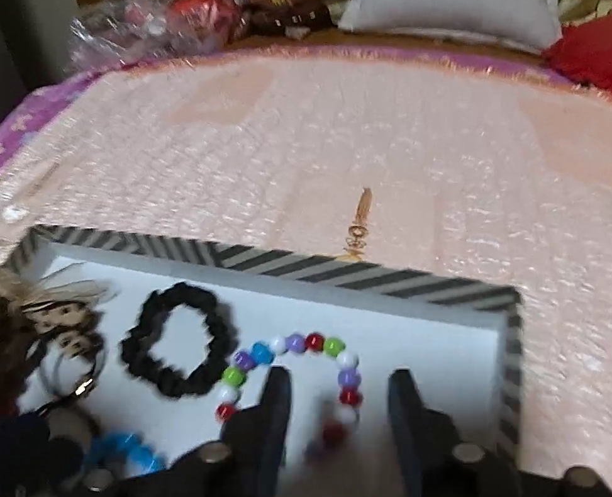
What's the distance to point (548, 446) from the camera position? Measure in cm.
12.9 cm
How far is point (293, 170) from me, looking through this camera? Measure in cm.
29.1 cm
How far is point (409, 402) from me, looking through this camera? Measure in cm.
9.6 cm
closer to camera: point (446, 148) or point (328, 278)?
point (328, 278)
i need the depth for point (611, 17)
Measure in cm.
40.0 cm
